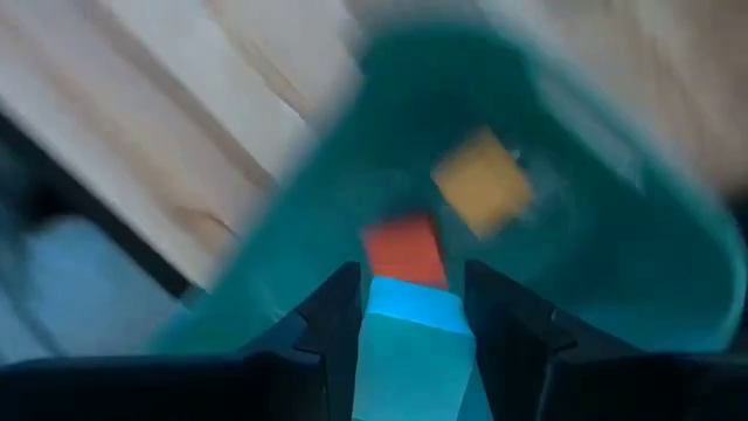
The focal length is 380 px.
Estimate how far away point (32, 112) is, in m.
0.215
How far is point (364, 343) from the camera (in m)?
0.087
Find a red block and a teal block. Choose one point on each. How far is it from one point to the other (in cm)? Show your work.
Red block: pixel (403, 248), depth: about 17.4 cm
Teal block: pixel (415, 352), depth: about 8.8 cm
Offset in the image plane: about 1.6 cm
Depth offset = 17.4 - 8.8 = 8.6 cm
Straight-line distance = sqrt(offset in the image plane^2 + depth offset^2) = sqrt(1.6^2 + 8.6^2) = 8.7 cm
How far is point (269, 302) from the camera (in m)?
0.234
